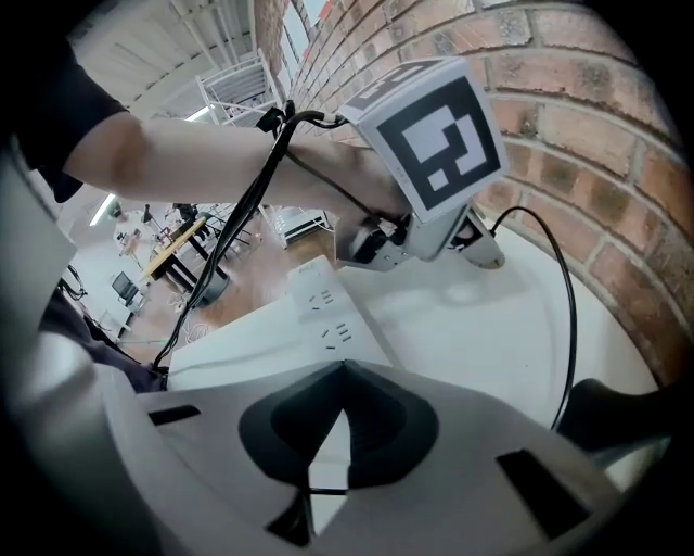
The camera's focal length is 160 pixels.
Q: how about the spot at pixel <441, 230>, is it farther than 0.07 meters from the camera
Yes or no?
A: yes
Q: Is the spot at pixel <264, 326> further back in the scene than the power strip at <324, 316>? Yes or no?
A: yes
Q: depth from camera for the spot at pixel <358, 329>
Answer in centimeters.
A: approximately 12.5 centimeters
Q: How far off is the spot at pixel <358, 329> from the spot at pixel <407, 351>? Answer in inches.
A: approximately 1.8 inches
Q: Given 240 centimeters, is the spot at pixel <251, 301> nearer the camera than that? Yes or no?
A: yes
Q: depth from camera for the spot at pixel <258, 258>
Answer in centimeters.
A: approximately 184.0 centimeters
